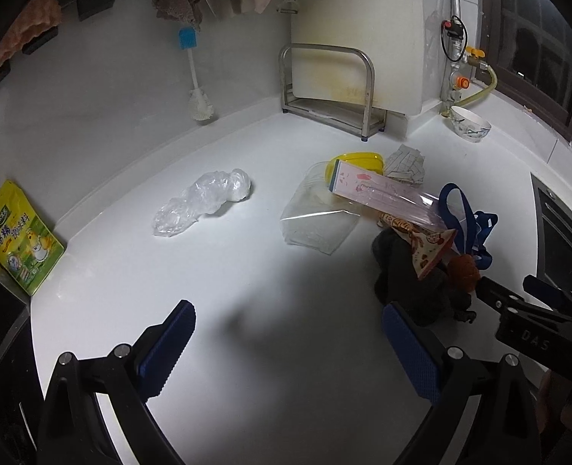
How far is the bottle brush near (198, 93) to the steel rack near (327, 93) (m)? No need to be exact.
0.24 metres
Depth of the steel rack near (327, 93) from the viewer (m)? No need to be exact.
0.39 metres
Check which of the dark rag near (407, 275) and the spot at pixel (384, 98) is farther from the camera.
the spot at pixel (384, 98)
Distance from camera to the spot at pixel (481, 310): does it exceed 0.3 metres? Yes or no?
no
Quick one: depth of the bottle brush near (198, 93) (m)? No need to be exact.
0.34 metres
Could you estimate how far the spot at pixel (405, 174) is from the camera (m)? No need to be exact.
0.23 metres
